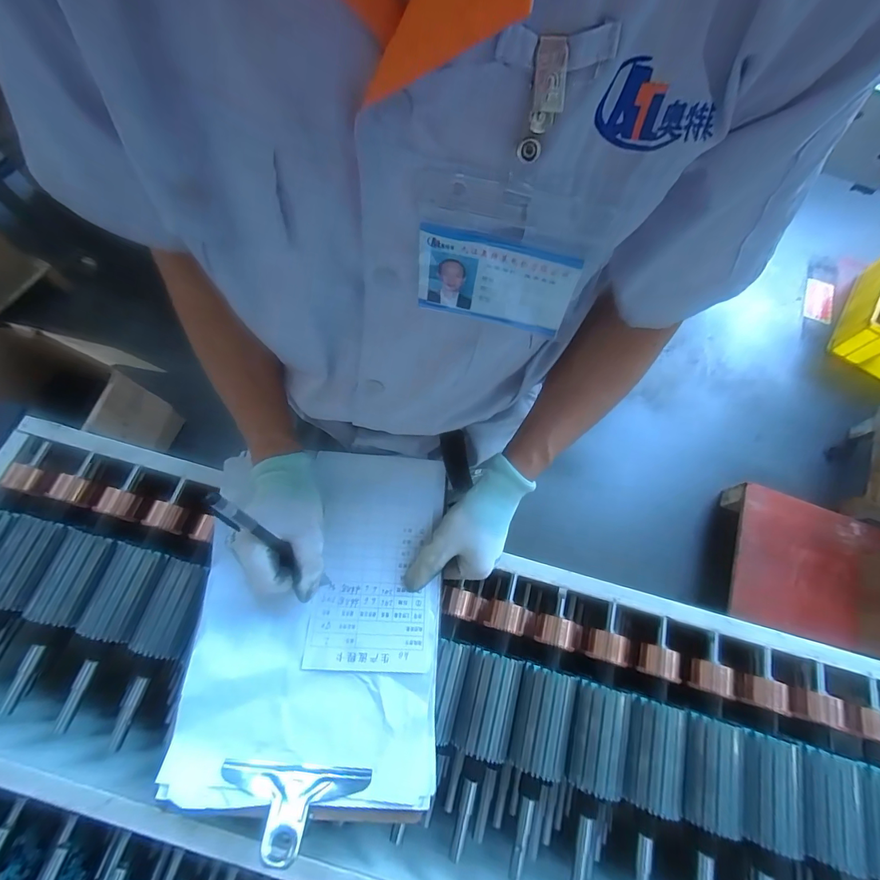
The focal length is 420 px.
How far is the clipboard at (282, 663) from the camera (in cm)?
38.4
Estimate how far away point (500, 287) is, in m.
0.234
